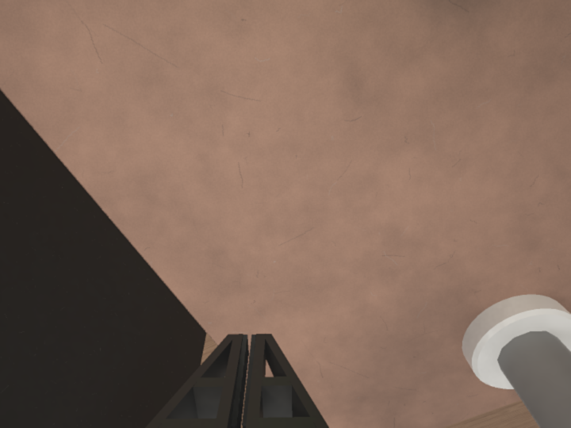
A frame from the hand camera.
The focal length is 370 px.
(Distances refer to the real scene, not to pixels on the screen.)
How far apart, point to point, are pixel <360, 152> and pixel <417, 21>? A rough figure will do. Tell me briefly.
I get 79 mm.
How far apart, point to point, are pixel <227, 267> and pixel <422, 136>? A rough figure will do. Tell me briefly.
I get 162 mm.
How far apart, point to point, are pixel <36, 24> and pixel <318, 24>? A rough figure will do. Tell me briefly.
I get 151 mm.
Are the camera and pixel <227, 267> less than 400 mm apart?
Yes
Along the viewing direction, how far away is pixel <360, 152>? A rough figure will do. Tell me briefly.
About 240 mm from the camera.
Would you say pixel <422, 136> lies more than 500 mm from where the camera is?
No
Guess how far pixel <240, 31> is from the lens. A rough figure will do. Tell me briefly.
It's 205 mm away.
